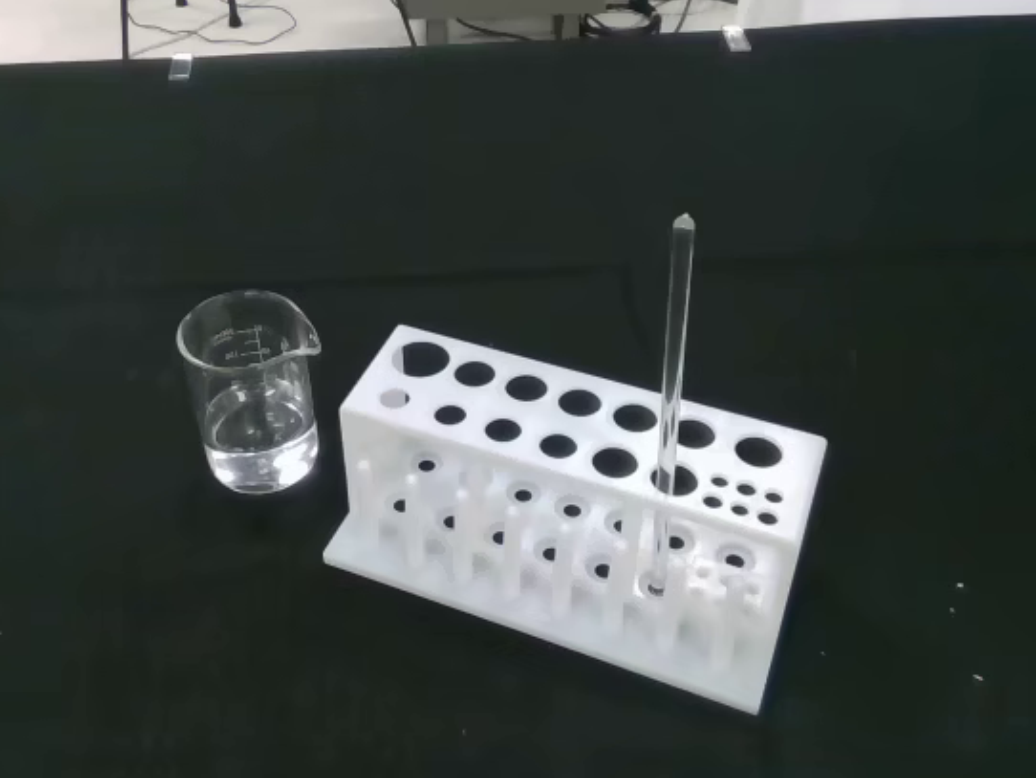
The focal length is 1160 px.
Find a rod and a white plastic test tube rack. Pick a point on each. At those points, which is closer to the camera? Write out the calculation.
Rod: pixel (685, 228), depth ≈ 42.6 cm
White plastic test tube rack: pixel (501, 496), depth ≈ 57.2 cm
Compare the depths: 42.6 < 57.2
Answer: rod
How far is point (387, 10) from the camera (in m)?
2.800
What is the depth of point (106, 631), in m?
0.590
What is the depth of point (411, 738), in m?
0.541
